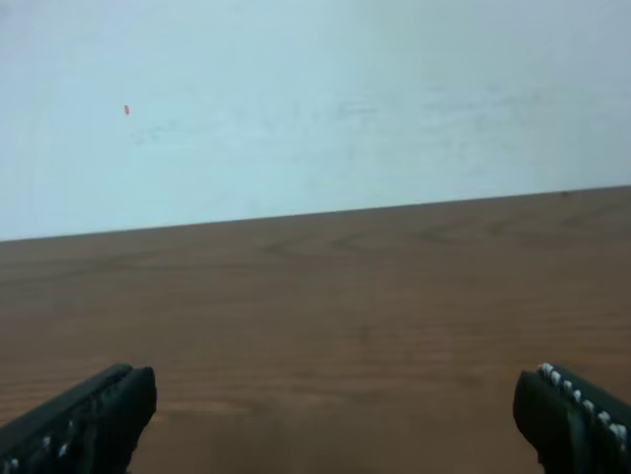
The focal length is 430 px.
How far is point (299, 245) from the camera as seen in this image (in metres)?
0.548

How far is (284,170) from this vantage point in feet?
1.976

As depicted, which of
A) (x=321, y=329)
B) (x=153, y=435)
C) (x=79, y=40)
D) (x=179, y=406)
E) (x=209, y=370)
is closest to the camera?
(x=153, y=435)

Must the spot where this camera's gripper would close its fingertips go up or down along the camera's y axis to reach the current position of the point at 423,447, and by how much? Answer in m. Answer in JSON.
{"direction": "down", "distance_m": 0.106}

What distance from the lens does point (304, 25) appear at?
528 millimetres

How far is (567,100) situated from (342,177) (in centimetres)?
33.4

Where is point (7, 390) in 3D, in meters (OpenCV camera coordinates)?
(-0.253, 0.126, 0.363)

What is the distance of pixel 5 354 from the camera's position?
405mm

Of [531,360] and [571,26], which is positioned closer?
[531,360]

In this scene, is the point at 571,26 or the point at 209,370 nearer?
the point at 209,370

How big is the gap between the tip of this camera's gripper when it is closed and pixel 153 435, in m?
0.268

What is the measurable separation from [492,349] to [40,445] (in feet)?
1.148

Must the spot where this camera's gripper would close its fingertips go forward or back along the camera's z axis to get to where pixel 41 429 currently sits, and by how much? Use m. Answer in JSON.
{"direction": "back", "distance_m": 0.025}

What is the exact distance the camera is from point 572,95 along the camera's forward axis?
0.575m

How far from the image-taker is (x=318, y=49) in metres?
0.539

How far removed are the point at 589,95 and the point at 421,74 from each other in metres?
0.248

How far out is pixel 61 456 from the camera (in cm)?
7.4

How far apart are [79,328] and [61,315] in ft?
0.132

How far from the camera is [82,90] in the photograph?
1.800 feet

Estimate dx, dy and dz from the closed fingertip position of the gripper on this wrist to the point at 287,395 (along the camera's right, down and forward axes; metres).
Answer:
(-0.026, 0.089, 0.236)

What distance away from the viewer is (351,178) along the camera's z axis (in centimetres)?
61.1

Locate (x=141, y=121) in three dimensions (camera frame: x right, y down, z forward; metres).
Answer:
(-0.225, -0.150, 0.567)

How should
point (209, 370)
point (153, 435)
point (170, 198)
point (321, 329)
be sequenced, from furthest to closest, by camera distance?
1. point (170, 198)
2. point (321, 329)
3. point (209, 370)
4. point (153, 435)

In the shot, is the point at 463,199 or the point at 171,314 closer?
the point at 171,314

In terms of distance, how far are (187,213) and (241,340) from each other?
0.940 ft

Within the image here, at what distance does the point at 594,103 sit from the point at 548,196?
0.143 meters

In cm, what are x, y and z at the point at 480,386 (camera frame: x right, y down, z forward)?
(12.7, 11.5, 32.1)
